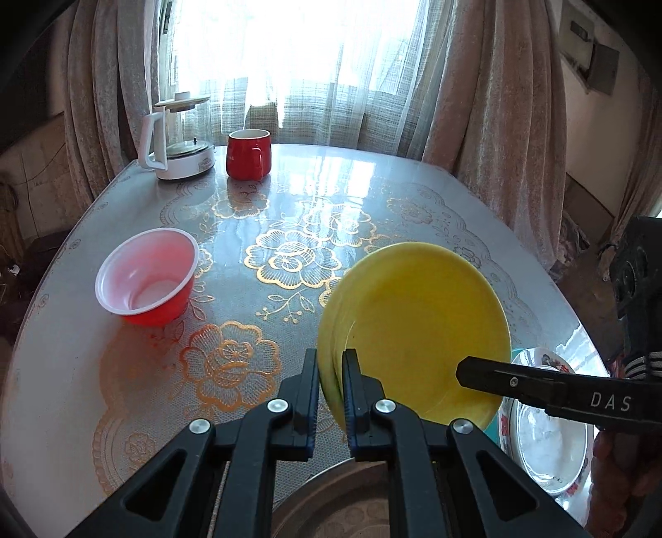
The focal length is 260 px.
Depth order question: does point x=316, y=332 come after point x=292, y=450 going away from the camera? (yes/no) yes
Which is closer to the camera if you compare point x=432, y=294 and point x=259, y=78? point x=432, y=294
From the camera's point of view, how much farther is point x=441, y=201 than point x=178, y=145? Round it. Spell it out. eleven centimetres
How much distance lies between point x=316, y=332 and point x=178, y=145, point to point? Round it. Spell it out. forty-nine centimetres
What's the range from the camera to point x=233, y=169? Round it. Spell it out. forty-one centimetres
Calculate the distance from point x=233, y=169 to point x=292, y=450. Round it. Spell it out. forty-six centimetres
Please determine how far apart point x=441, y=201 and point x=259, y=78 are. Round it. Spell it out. seventy-four centimetres
